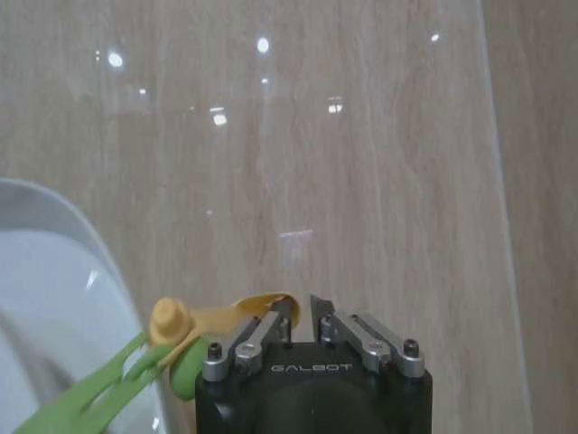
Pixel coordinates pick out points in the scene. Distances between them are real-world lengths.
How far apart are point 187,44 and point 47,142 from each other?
187 mm

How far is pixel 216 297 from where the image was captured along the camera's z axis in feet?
1.08

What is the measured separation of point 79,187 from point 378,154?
354mm

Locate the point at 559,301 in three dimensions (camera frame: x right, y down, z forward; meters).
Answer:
(0.285, 0.066, 0.312)

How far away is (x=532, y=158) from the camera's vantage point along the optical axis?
0.33 meters

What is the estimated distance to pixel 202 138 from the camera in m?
0.35

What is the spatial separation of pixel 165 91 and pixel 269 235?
182 mm

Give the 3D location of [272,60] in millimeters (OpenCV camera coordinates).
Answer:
(-25, -148, 361)

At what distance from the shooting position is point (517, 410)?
322 mm

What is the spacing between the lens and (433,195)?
1.133ft

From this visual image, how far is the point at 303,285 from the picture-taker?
1.093 ft

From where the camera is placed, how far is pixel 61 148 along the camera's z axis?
34.4cm

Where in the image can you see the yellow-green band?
(213, 319)

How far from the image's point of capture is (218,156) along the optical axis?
1.141 feet

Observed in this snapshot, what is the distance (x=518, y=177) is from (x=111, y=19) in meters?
0.51
